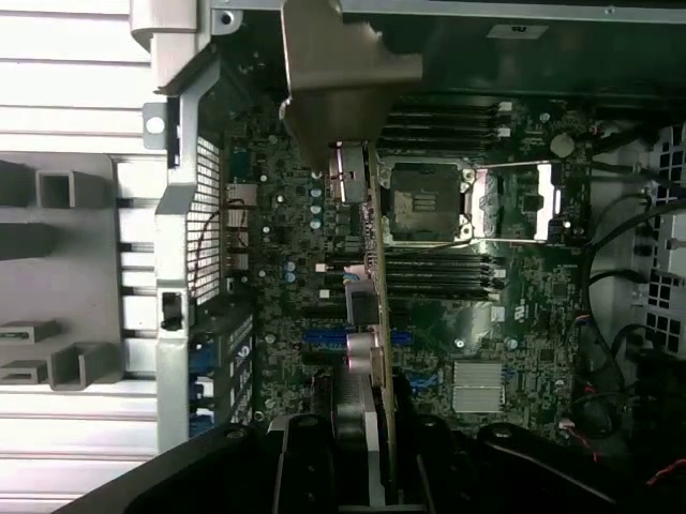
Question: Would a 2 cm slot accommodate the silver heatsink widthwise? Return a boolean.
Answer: false

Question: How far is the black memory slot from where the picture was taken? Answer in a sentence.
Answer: In camera coordinates, the black memory slot has a depth of 35.2 cm.

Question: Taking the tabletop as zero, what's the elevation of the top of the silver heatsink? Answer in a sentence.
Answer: The top of the silver heatsink is 2.2 cm above the tabletop.

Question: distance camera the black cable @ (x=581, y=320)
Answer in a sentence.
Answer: Measured from the camera, the black cable @ (x=581, y=320) is 35.0 cm away.

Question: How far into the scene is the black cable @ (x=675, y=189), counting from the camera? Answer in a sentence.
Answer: The picture puts the black cable @ (x=675, y=189) at a depth of 34.1 cm.

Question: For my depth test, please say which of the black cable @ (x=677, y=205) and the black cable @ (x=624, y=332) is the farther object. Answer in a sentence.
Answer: Between the black cable @ (x=624, y=332) and the black cable @ (x=677, y=205), the one that lies farther from the camera is the black cable @ (x=624, y=332).

